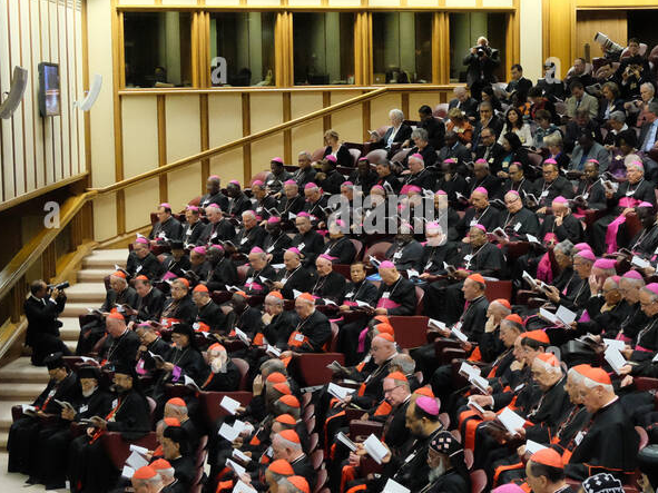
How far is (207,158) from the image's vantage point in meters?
21.1

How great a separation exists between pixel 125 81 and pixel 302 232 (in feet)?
25.1

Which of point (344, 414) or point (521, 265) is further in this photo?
point (521, 265)

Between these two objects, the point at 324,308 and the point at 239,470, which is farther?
the point at 324,308

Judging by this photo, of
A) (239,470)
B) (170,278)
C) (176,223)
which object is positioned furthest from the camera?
(176,223)

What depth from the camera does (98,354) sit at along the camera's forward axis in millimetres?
13126

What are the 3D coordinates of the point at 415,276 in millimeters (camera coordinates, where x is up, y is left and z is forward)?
(-275, -794, 11731)

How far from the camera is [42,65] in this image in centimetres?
1728

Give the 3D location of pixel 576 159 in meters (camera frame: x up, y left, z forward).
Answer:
(0.96, -2.72, 14.09)

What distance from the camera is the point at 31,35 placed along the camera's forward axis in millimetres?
16834

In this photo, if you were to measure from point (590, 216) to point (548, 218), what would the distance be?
0.40 meters

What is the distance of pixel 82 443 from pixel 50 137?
7.60 metres

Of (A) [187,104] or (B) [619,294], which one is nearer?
(B) [619,294]

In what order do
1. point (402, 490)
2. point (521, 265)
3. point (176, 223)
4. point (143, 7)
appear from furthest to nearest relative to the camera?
1. point (143, 7)
2. point (176, 223)
3. point (521, 265)
4. point (402, 490)

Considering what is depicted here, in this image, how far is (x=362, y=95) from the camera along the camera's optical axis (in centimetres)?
2184

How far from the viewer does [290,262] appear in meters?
12.9

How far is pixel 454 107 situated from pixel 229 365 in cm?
808

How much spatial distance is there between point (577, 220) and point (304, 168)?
5682 mm

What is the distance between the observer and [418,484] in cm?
675

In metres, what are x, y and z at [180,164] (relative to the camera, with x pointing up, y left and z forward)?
(1.32, 2.37, 20.86)

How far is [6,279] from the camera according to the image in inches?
611

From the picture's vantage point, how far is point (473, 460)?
7.27 metres

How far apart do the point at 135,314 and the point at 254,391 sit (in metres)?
3.42
